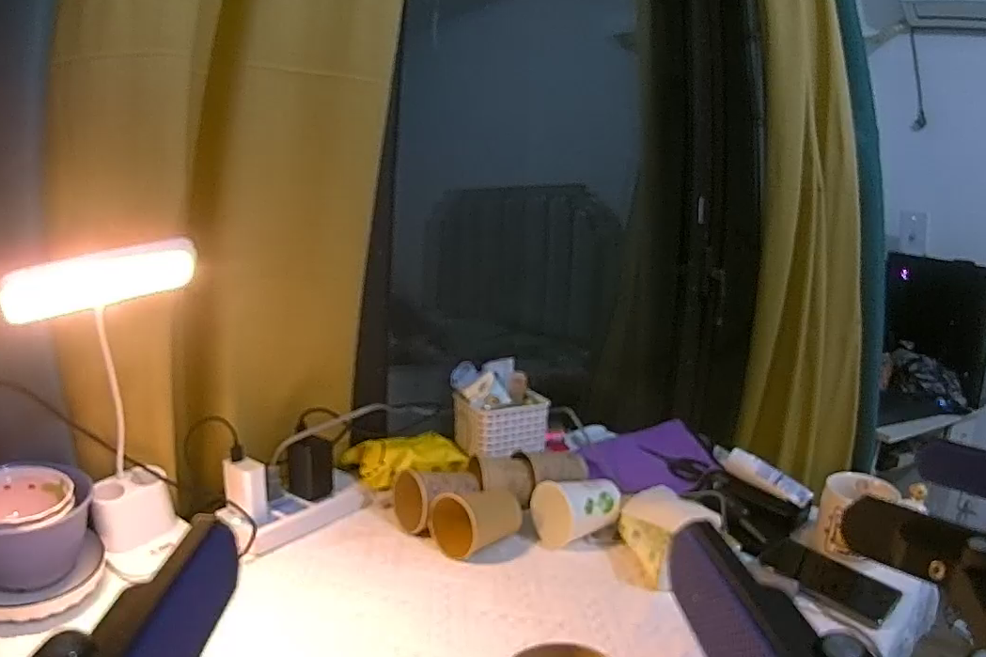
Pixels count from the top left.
Query: Turn this photo 90° to the right: does the brown paper cup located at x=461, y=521 end up above or below the desk lamp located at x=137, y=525?
Result: below
Query: Does nudging the desk lamp on its right side, as the camera sees it, move it closer or farther, relative to the brown paper cup?
Result: farther
